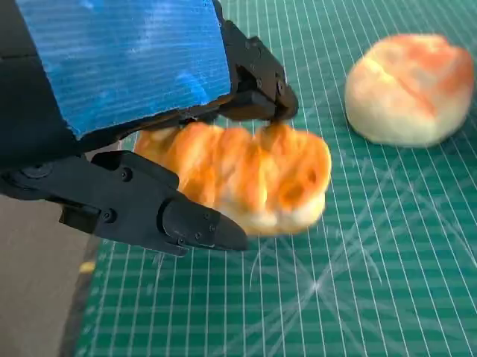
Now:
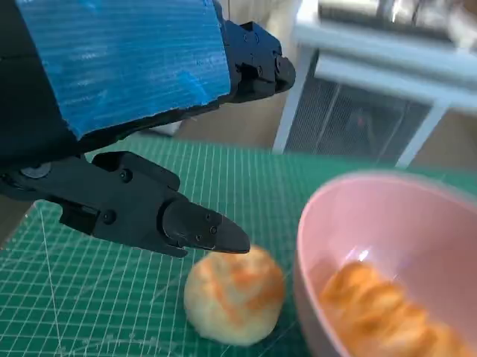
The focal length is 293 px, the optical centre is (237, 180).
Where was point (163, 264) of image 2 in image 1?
[303, 86]
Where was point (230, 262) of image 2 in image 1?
[406, 46]
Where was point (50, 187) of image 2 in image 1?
on the gripper
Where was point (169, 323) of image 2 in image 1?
[331, 134]
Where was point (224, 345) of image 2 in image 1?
[399, 148]
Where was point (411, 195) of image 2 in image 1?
out of view
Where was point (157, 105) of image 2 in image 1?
on the gripper
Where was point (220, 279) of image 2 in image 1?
[398, 66]
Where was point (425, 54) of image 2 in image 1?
out of view
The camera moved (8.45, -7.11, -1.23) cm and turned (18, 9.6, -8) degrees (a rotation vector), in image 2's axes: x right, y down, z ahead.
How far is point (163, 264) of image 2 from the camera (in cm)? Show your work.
Match in image 1: (303, 86)
Lens distortion: small
Corrected for the turn = (303, 86) rotated by (-18, -9.6, 8) degrees = (256, 188)
Shift in x = 256 − 163 = 93 px
Pixels from centre = 256 − 237 = 19 px
Depth = (focal length × move right − pixels from centre × move ahead) ÷ shift = (293 × 8.45 − 19 × (-1.23)) ÷ 93 = (2475.85 − (-23.37)) ÷ 93 = 2499.22 ÷ 93 = 26.9 cm
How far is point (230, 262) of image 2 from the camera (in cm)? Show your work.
Match in image 1: (406, 46)
Lens distortion: small
Corrected for the turn = (406, 46) rotated by (-18, -9.6, 8) degrees = (345, 169)
Shift in x = 345 − 230 = 115 px
Pixels from centre = 345 − 237 = 108 px
Depth = (focal length × move right − pixels from centre × move ahead) ÷ shift = (293 × 8.45 − 108 × (-1.23)) ÷ 115 = (2475.85 − (-132.84)) ÷ 115 = 2608.69 ÷ 115 = 22.7 cm
